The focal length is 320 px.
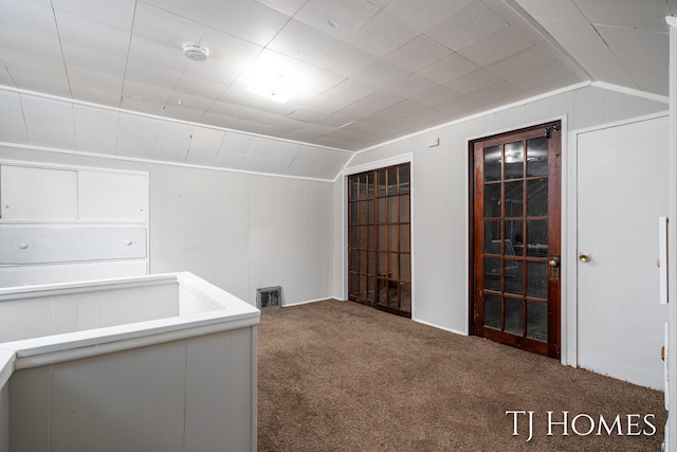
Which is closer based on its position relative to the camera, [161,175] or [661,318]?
[661,318]

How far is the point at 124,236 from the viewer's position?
141 inches

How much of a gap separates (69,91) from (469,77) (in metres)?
3.35

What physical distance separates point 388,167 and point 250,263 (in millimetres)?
2375

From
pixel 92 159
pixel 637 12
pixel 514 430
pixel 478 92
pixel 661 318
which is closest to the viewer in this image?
pixel 637 12

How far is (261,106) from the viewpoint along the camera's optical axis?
3070mm

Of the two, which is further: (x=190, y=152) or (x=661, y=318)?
(x=190, y=152)

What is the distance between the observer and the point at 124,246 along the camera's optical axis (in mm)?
3580

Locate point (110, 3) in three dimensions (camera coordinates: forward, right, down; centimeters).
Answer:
(165, -118, -115)

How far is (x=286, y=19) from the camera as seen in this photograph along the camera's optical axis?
1.79 metres

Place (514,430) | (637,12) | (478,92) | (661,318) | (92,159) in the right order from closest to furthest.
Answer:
(637,12) → (514,430) → (661,318) → (478,92) → (92,159)

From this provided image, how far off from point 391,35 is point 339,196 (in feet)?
11.1

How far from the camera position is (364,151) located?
4.77 metres

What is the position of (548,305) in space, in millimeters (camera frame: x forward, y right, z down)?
(2838, 1881, 711)

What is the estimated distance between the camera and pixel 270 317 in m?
4.27

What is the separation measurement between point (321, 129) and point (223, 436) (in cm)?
328

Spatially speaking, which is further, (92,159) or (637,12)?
(92,159)

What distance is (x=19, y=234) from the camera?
3.06 meters

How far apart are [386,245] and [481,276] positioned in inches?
56.0

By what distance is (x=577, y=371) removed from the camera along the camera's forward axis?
8.48 ft

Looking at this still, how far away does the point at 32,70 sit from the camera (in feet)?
7.68

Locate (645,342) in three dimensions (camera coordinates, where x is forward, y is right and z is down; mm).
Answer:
(2318, 2249, 852)

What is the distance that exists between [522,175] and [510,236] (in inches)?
23.5
